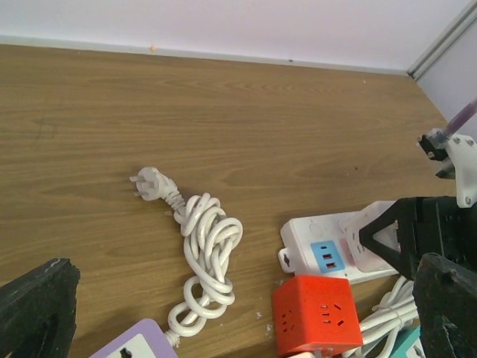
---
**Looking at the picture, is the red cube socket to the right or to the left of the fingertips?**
right

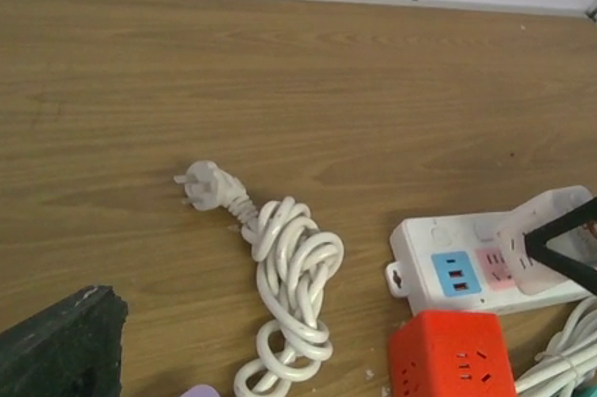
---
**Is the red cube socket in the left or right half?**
right

